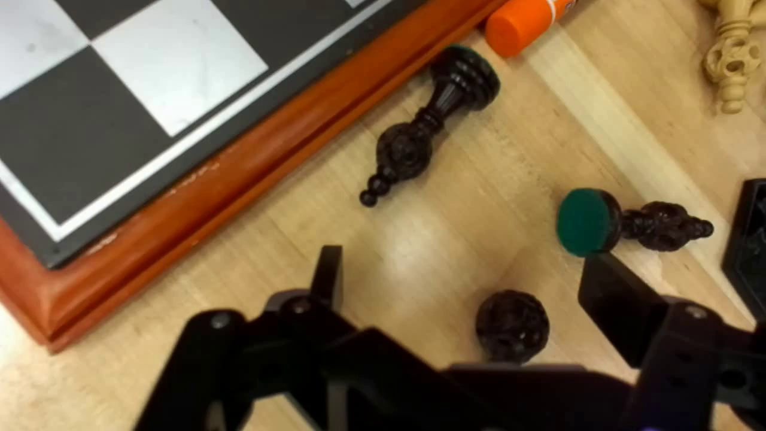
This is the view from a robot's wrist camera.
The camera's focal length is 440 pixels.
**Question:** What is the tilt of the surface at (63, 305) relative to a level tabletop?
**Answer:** roughly 8°

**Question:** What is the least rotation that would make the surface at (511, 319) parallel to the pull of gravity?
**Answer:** roughly 63°

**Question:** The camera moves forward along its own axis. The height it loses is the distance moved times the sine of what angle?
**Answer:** roughly 77°

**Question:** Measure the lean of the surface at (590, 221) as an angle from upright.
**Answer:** roughly 12°

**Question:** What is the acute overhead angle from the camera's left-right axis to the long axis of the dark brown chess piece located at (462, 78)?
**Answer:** roughly 48°

